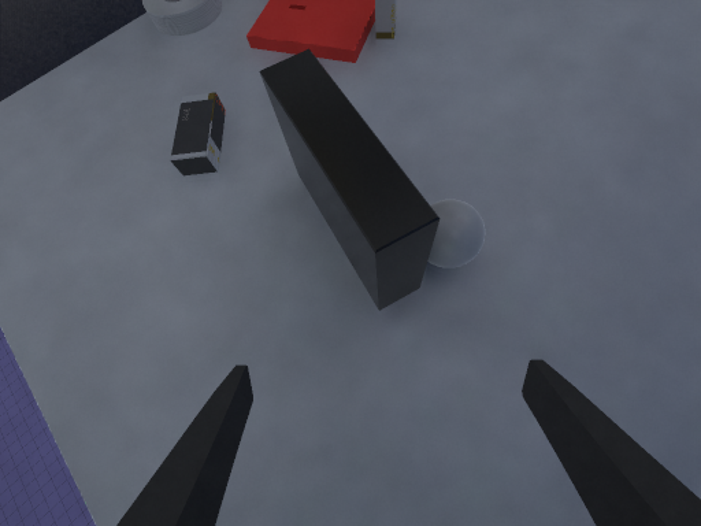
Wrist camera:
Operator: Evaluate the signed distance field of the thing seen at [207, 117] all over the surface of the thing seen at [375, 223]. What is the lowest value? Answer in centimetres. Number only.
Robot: 6.3
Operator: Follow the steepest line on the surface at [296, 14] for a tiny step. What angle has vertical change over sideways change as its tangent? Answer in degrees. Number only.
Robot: 4
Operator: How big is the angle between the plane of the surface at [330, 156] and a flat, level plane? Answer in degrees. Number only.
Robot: 0
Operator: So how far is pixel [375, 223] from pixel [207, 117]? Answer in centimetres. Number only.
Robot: 19.6
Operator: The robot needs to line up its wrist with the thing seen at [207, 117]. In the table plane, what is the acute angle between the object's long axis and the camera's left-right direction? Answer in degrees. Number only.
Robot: 86
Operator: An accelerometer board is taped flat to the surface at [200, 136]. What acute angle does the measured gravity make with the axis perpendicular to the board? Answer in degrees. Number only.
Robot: 0
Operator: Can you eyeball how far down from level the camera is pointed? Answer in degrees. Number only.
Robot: 67
